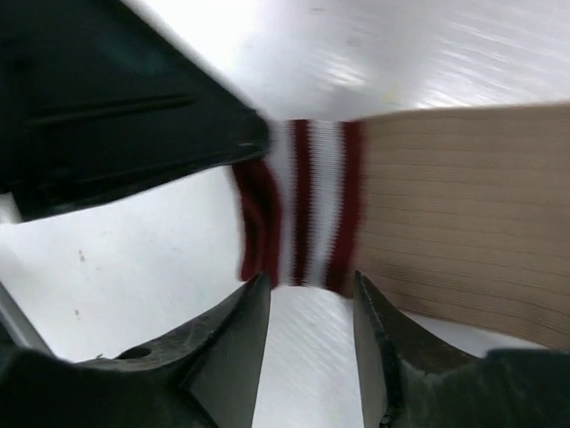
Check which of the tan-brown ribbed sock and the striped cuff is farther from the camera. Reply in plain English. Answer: My answer is the striped cuff.
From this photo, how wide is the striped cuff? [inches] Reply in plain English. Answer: It measures about 2.1 in.
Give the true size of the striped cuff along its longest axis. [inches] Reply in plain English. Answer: around 3.0 in
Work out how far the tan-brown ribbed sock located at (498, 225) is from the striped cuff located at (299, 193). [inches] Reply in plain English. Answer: Around 3.4 in, point to point.
